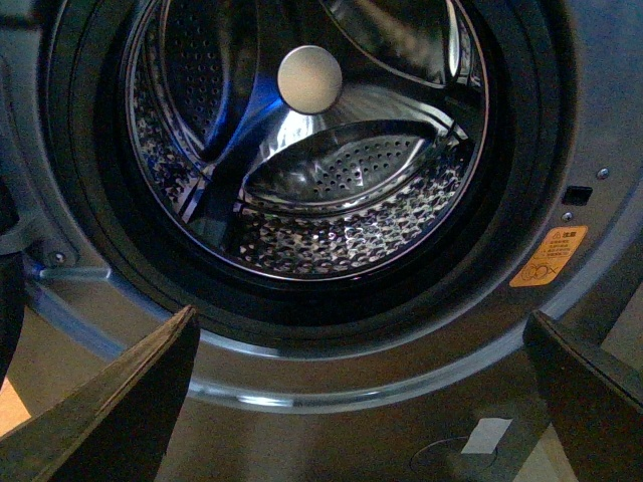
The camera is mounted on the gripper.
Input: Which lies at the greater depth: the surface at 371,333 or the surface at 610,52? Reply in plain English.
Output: The surface at 371,333 is the farther one.
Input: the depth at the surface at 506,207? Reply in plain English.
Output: Somewhere near 30.9 cm.
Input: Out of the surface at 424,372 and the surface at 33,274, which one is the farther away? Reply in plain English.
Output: The surface at 424,372, by depth.
